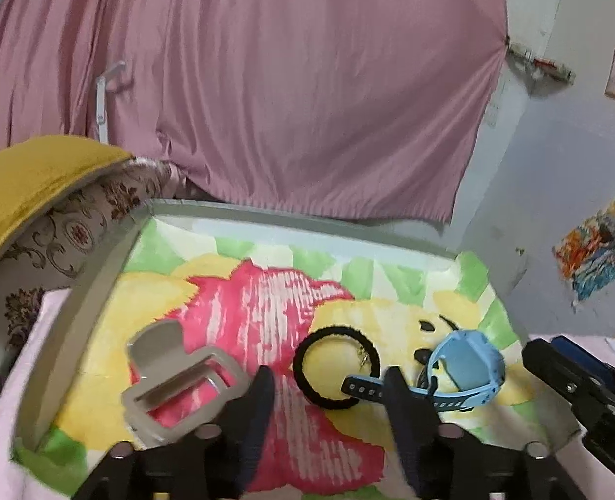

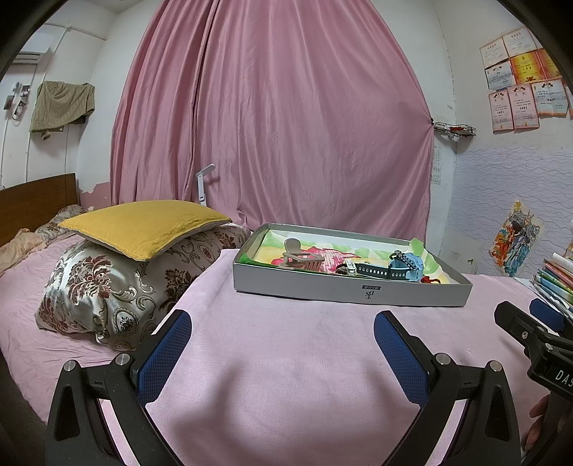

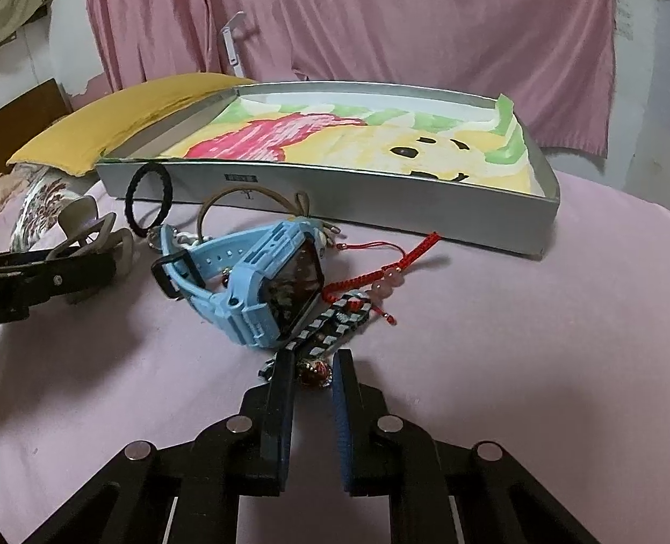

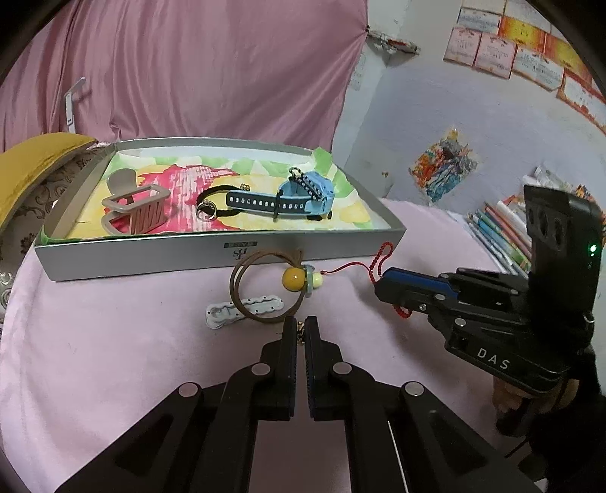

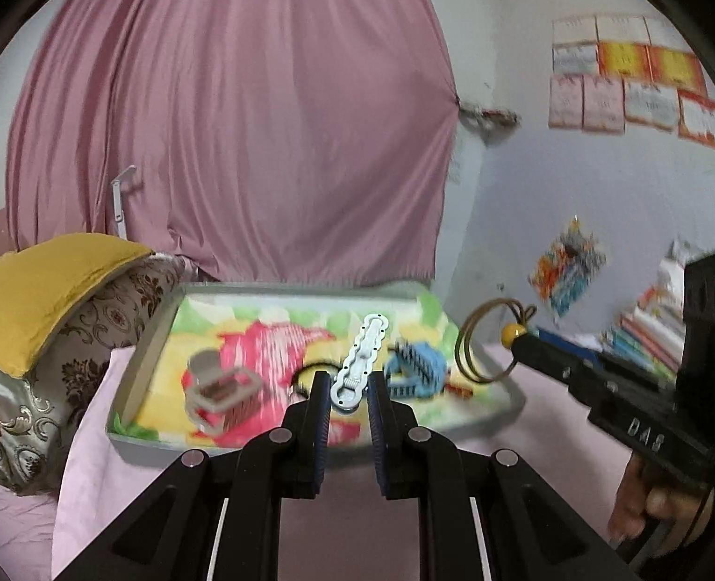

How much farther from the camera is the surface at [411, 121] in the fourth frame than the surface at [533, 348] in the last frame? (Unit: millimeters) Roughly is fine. 857mm
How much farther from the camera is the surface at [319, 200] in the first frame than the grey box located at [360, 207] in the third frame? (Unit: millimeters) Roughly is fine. 1086mm
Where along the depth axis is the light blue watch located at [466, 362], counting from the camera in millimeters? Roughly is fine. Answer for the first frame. 173mm
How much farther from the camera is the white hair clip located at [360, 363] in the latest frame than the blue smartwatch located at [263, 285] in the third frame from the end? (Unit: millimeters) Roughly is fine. 28mm
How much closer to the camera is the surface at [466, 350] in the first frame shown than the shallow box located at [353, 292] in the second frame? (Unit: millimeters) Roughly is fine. 70mm
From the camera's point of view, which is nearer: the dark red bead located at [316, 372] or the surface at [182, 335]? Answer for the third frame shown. the dark red bead located at [316, 372]
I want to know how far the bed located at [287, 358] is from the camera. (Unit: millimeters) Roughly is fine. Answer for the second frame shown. 168mm
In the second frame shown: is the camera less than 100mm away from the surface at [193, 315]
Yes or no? no
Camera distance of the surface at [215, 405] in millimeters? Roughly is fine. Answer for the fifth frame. 162mm
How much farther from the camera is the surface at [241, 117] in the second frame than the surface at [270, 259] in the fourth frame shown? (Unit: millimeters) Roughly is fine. 1025mm
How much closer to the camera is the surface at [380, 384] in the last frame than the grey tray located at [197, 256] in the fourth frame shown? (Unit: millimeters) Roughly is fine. 45mm
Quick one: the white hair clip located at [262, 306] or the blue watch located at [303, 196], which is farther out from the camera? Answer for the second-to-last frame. the blue watch
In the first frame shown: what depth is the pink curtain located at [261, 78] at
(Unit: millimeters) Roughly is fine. 975mm
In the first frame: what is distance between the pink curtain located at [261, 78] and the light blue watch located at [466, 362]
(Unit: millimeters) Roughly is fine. 1106mm
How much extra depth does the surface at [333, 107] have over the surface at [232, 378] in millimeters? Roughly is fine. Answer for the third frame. 234mm
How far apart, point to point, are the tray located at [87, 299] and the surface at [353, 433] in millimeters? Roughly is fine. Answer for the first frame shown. 187mm
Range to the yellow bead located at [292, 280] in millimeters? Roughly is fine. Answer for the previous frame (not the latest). 169mm
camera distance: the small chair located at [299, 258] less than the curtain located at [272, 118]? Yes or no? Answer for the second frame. yes
